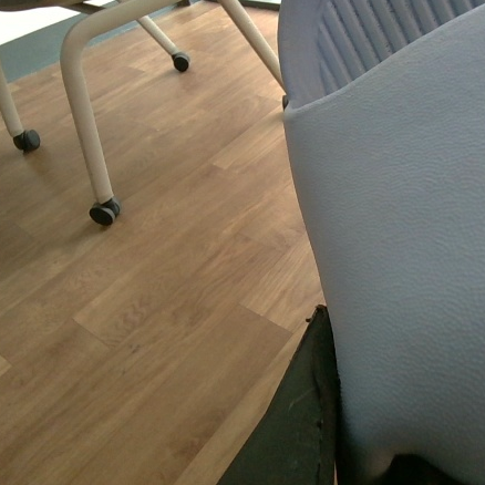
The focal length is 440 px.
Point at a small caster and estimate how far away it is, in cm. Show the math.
Pixel: (104, 214)
Endpoints: (95, 221), (117, 199)
Apparent size = sqrt((117 - 95)^2 + (221 - 199)^2) = 31 px
Actual size ≈ 6.1 cm
Depth = focal length * actual size / apparent size = 440 * 6.1 / 31 = 86.6 cm
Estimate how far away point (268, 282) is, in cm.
73.3
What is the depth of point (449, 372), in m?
0.059
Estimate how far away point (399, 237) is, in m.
0.064
